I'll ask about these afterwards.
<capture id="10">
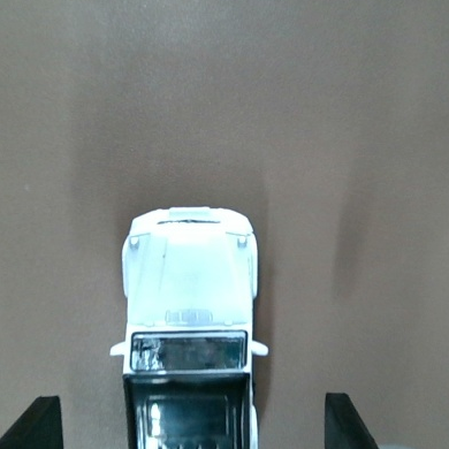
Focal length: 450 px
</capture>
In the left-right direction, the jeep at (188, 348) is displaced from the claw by 2 millimeters left.
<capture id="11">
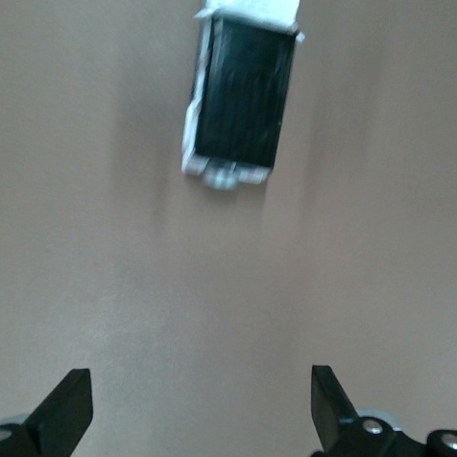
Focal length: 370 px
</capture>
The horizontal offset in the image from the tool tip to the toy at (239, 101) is 16 millimeters right.
